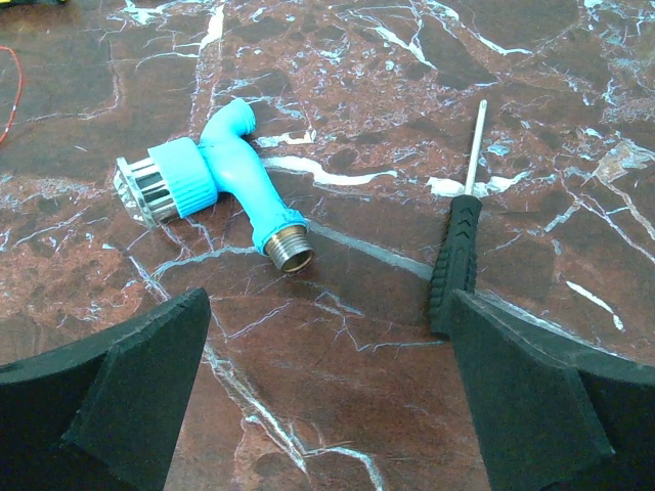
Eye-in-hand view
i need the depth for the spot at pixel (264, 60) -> ~265 mm
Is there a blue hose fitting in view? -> yes
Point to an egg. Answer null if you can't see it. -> null
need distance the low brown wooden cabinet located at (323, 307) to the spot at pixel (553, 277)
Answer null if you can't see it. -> null
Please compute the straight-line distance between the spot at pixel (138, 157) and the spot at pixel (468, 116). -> ~198 mm
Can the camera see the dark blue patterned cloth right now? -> no
